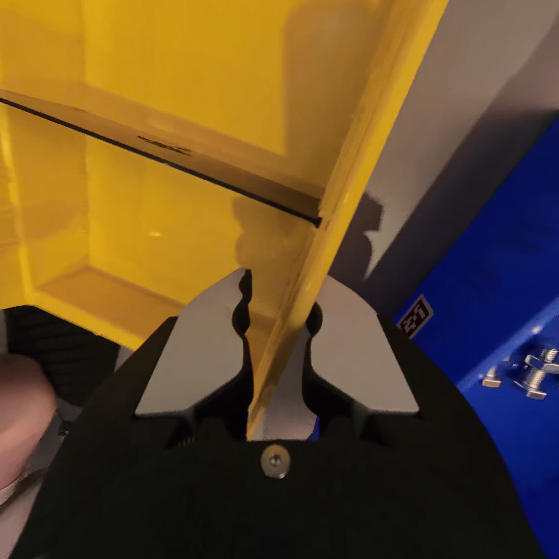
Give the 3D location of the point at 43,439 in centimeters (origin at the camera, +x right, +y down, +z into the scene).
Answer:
(-33.8, 23.1, 35.8)

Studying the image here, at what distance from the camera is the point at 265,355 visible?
0.555ft

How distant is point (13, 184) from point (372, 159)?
0.720 feet

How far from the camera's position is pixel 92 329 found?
202mm

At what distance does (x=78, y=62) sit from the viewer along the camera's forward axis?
0.562 ft

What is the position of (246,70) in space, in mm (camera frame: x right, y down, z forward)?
(-20, -125, 155)

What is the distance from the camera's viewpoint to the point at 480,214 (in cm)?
15.1

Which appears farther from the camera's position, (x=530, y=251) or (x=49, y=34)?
(x=49, y=34)

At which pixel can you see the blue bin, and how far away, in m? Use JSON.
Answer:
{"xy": [500, 276], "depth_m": 0.101}

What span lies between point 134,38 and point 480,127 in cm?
21.4

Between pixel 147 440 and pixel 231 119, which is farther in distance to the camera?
pixel 231 119

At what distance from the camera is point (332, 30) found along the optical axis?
0.140m

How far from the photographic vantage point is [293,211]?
0.347ft

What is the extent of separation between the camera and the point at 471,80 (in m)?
0.135

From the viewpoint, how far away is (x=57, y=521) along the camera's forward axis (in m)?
0.045

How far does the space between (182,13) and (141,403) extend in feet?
0.686

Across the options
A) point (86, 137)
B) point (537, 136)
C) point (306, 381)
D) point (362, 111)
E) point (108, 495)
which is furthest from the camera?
point (86, 137)

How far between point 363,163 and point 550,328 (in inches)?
7.59
